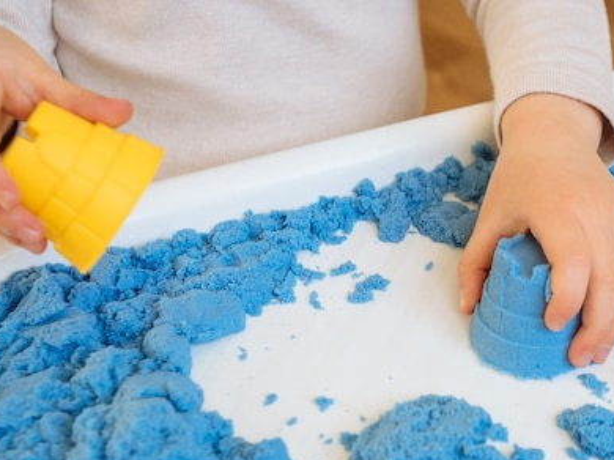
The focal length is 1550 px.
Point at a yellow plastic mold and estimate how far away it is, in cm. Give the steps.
Location: (79, 178)
Opposite edges: (36, 107), (112, 238)
Size in the image = √((112 - 36)² + (238 - 107)²) = 151 px
Actual size ≈ 5.6 cm
Distance = focal length × actual size / size in the image = 1550 × 5.6 / 151 = 57.5 cm
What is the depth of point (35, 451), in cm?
55.3
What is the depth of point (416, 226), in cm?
68.4
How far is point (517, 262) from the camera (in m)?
0.614
